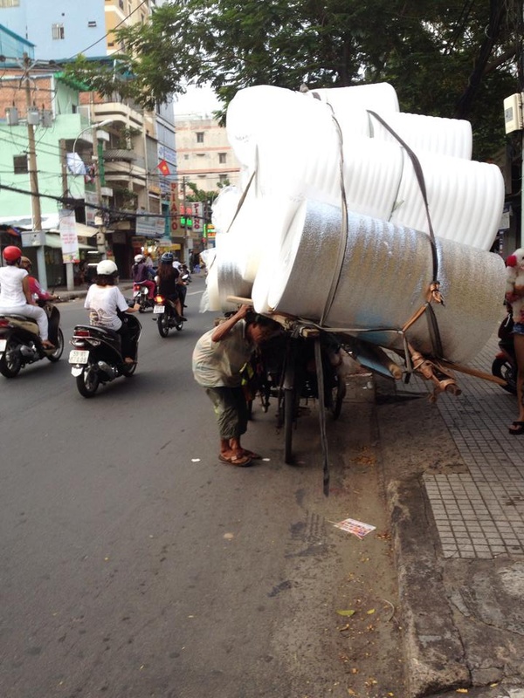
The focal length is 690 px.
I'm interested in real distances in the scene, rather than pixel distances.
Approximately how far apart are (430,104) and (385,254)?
879cm

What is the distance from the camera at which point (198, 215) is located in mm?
55062

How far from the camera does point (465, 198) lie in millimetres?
4379

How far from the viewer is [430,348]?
4.40 meters

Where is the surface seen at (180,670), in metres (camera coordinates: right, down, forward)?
(-0.33, 1.31, 2.80)

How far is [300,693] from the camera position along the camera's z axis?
2648mm

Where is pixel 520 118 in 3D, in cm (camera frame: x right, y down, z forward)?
(270, -241, 716)

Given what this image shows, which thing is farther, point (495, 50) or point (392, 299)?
point (495, 50)

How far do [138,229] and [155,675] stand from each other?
137ft

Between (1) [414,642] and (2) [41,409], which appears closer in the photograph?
(1) [414,642]

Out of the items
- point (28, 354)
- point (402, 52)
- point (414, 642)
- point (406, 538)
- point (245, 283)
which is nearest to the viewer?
point (414, 642)

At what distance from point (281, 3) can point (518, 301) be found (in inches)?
277

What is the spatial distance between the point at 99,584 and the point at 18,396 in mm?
4916

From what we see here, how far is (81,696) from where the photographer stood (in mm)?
2650

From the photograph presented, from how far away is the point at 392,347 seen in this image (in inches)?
177

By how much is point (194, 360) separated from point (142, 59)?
859 centimetres

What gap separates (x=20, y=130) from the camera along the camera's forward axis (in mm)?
36062

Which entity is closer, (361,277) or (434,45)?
(361,277)

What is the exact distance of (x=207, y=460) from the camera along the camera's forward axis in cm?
560

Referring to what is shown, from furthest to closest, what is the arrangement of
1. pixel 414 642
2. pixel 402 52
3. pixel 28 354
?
pixel 402 52 → pixel 28 354 → pixel 414 642

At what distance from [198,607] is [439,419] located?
3.41m

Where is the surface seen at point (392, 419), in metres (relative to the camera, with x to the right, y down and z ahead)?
(1.19, 0.64, 6.29)

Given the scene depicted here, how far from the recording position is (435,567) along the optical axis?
336cm
